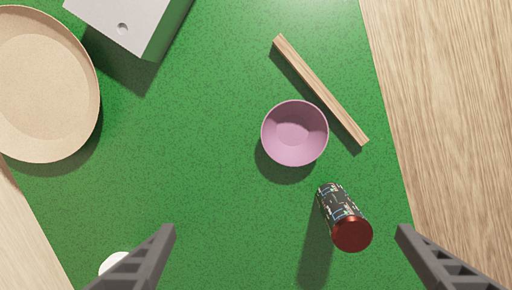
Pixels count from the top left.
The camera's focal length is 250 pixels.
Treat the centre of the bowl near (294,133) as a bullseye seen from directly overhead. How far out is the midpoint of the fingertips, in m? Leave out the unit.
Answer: 0.029
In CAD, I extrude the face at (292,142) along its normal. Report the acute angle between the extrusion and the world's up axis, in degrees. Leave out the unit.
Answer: 1
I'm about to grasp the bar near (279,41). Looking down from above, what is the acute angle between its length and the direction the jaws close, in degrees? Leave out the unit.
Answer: 49
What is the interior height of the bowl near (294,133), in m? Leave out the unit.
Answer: 0.038
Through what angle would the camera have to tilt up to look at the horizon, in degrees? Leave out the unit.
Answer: 78
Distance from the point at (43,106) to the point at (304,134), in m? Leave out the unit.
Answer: 0.463
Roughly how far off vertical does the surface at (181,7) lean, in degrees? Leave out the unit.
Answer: 0
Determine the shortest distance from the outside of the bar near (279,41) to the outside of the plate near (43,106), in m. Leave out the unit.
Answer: 0.286
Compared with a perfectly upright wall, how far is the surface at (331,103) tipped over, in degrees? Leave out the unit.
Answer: 89
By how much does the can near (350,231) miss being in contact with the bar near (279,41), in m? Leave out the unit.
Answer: 0.077
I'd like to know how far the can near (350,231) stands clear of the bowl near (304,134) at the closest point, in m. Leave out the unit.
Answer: 0.058
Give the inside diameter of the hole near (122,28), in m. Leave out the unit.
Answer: 0.017
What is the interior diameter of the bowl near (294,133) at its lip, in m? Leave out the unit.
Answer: 0.102
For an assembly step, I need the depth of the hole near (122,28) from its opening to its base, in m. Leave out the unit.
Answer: 0.006
